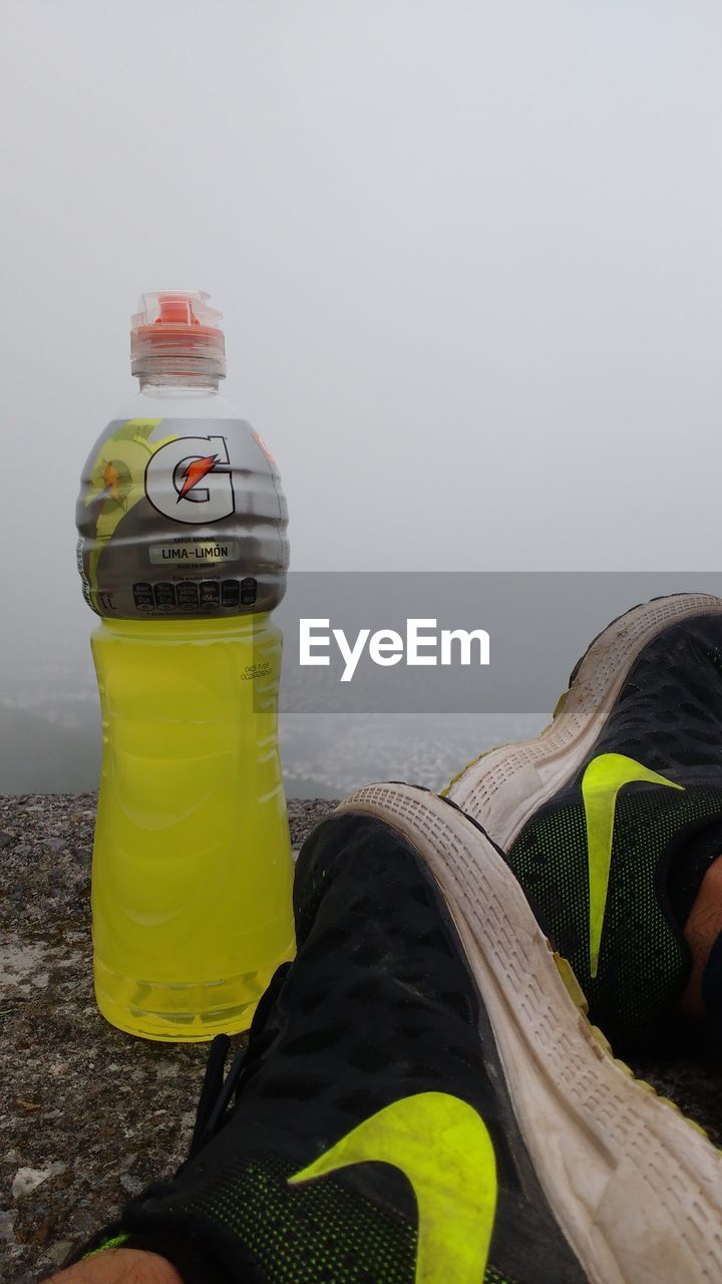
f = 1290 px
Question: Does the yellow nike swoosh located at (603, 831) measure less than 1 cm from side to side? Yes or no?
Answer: No.

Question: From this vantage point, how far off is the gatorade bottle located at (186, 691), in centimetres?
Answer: 46.9 cm.

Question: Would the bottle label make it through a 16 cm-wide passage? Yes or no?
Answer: Yes.

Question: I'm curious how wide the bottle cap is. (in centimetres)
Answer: 3.4 cm.

